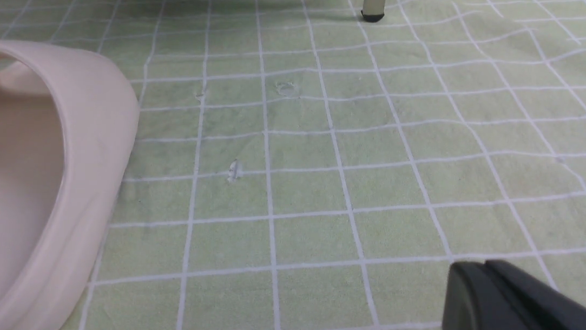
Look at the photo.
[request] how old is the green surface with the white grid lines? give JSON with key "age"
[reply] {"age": "can't tell from the photo"}
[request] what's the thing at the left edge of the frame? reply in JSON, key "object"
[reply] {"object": "pale pinkish round container with a thick curved rim, partly out of frame"}
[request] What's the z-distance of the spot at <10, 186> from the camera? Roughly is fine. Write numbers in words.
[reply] Twelve inches
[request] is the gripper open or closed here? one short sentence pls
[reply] Can't tell, since only a dark part in the bottom right corner is in view.
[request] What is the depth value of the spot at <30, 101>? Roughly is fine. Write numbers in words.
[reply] Fourteen inches
